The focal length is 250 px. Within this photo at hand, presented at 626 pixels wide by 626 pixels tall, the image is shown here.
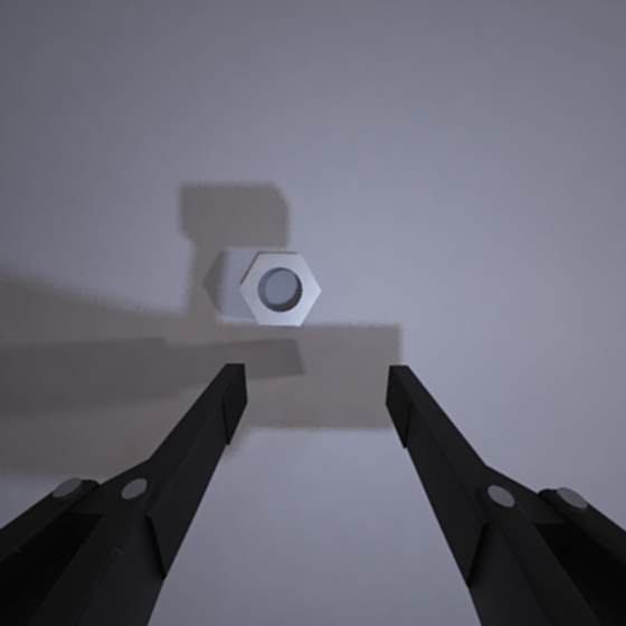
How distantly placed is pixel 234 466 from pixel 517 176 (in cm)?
25.3

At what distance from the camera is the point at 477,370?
6.24 inches

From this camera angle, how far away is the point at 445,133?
0.15 metres

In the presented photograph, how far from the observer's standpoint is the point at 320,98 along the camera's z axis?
0.15 m

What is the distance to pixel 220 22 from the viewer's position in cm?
14.3

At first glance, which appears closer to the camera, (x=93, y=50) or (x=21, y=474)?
(x=93, y=50)

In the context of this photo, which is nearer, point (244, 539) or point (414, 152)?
point (414, 152)

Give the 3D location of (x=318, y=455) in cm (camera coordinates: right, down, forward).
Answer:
(0.3, 9.4, 16.4)

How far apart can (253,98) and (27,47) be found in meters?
0.13

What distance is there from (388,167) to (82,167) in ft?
0.60

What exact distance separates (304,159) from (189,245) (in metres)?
0.09

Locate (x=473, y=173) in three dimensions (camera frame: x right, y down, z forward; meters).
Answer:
(0.096, -0.083, 0.149)

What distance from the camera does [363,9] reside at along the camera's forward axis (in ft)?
0.47

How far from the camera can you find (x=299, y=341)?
158 millimetres

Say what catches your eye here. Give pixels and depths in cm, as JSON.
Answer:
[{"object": "nut", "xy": [257, 288], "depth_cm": 13.5}]

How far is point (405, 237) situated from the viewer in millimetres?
152

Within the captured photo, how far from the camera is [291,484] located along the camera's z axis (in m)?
0.17
